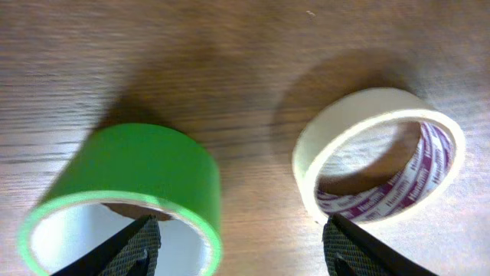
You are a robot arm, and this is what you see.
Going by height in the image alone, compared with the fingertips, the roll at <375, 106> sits higher.
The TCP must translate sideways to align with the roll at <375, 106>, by 6.6 cm right.
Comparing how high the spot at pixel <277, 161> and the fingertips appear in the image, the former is higher.
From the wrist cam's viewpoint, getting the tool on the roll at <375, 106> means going up.
